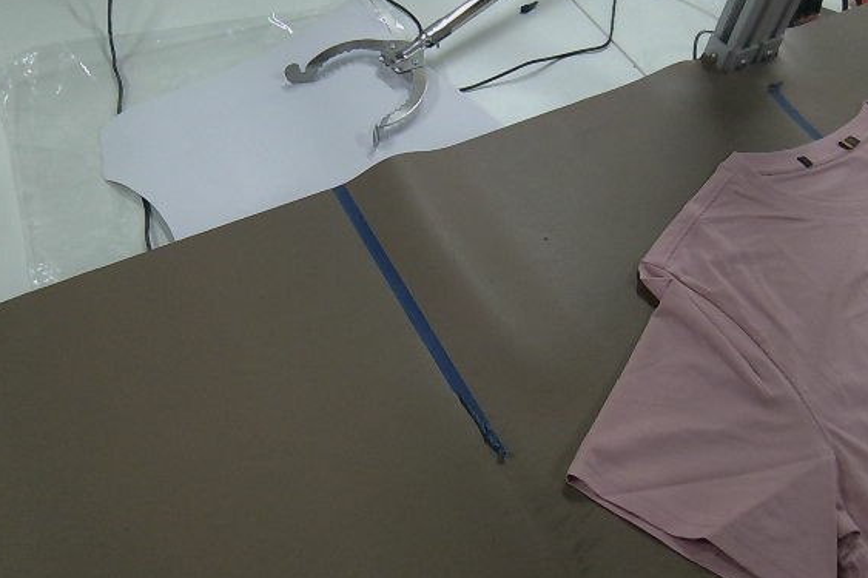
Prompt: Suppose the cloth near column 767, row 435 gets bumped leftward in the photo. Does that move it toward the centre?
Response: yes

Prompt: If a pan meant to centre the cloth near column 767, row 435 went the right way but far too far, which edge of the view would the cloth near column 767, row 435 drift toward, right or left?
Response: left

